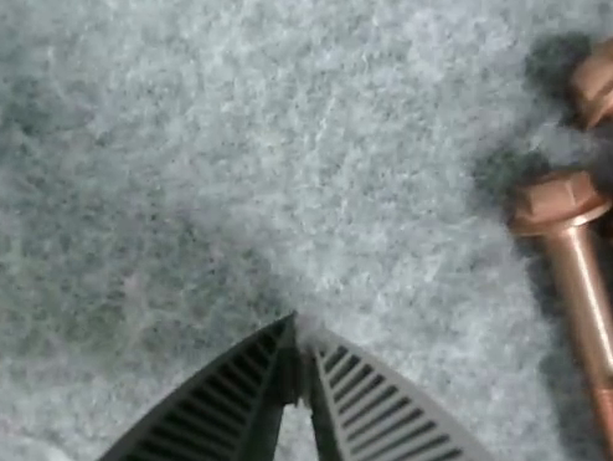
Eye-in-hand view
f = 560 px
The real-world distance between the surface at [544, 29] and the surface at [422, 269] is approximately 5.7 cm.
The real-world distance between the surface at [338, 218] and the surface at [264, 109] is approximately 2.9 cm.
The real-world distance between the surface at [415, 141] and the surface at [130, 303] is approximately 7.7 cm.
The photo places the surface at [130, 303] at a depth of 13.5 cm.
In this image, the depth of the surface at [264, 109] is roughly 12.8 cm.
